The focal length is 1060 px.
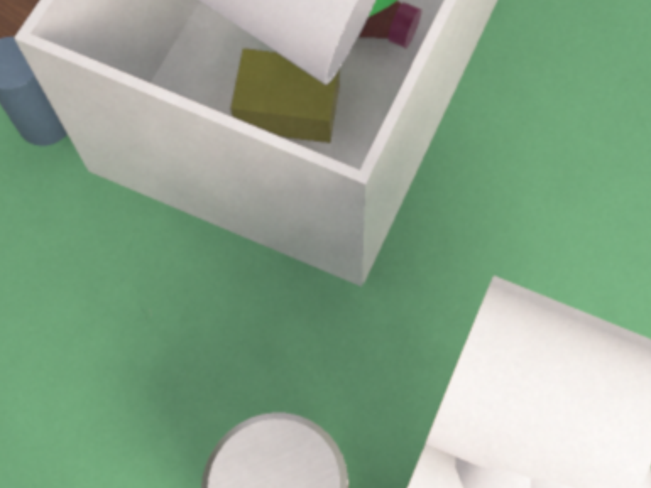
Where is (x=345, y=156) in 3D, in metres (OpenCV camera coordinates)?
(0.014, -0.060, 0.726)

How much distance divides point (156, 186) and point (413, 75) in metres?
0.213

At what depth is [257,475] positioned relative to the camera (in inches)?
21.59

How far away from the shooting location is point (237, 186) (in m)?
0.626

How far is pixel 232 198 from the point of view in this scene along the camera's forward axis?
650 millimetres

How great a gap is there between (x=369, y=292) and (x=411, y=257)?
1.47 inches

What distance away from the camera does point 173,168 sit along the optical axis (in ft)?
2.123

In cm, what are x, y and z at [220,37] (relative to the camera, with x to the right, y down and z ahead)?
(-7.4, -14.7, 76.0)

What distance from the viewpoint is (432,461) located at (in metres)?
0.432

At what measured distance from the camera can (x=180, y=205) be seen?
2.327 feet

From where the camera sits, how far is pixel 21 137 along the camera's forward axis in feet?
2.426

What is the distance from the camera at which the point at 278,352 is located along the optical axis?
2.242ft
